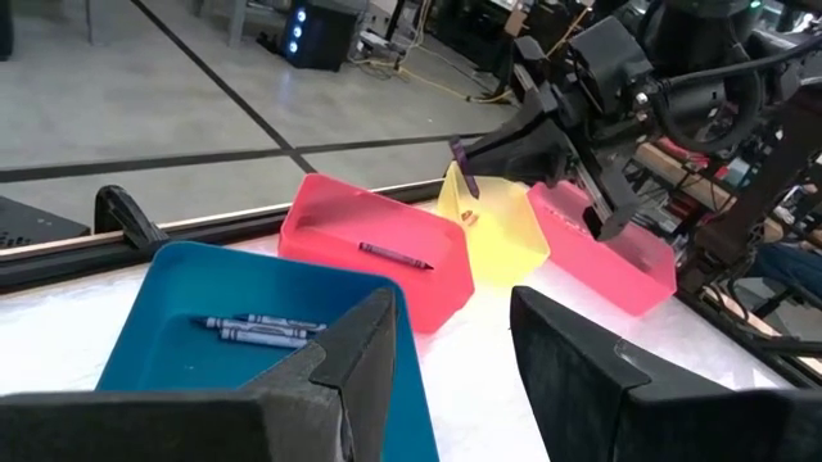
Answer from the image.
Prompt: What advance is still needed to bring the fingertips level with the dark crayon seen at x=394, y=254? Tell me briefly.
Response: About 0.348 metres, forward only.

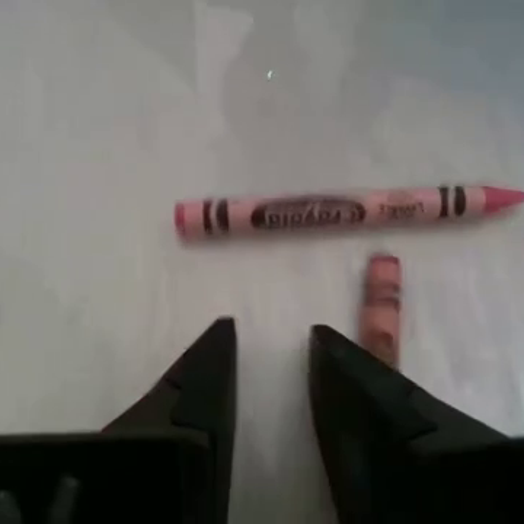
Prompt: What advance is still needed to bring the fingertips level with the pink paper-wrapped crayon seen at x=350, y=214? Tell me briefly.
Response: About 0.021 metres, forward only.

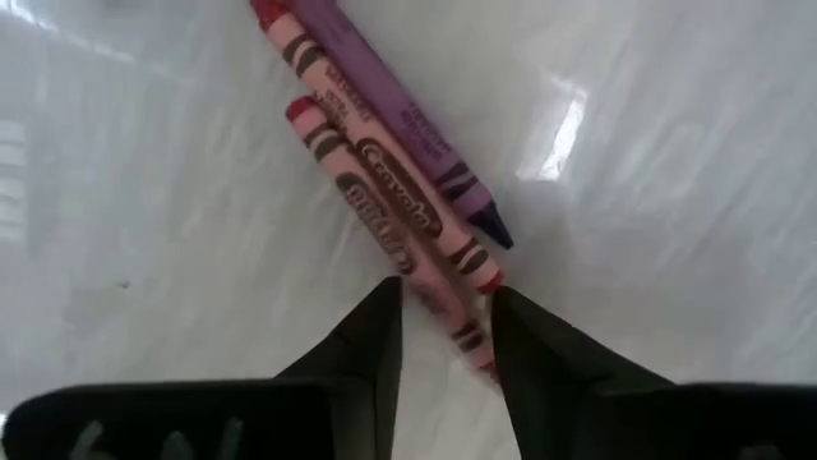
Prompt: What advance is still needed to bring the fingertips level with the purple crayon seen at x=397, y=114? Tell me briefly.
Response: About 0.005 metres, forward only.

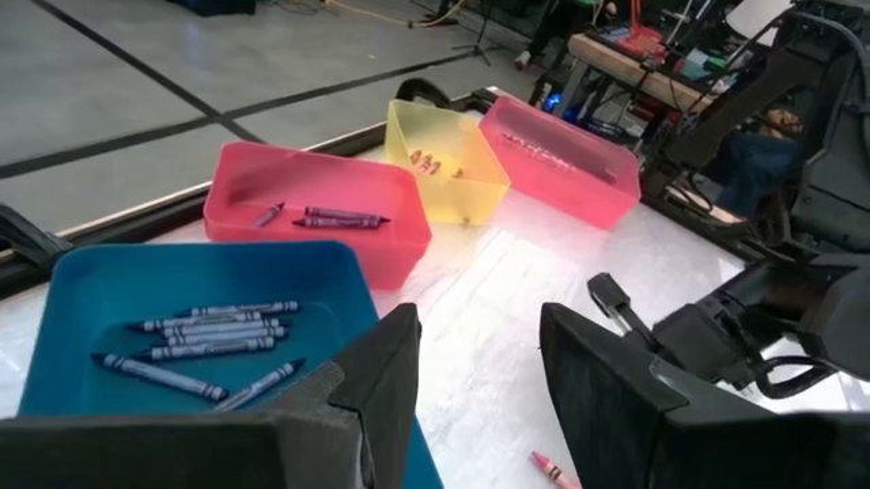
Prompt: What advance is still needed to bring the fingertips level with the teal bin seen at x=82, y=299? Tell me briefly.
Response: About 0.152 metres, forward only.

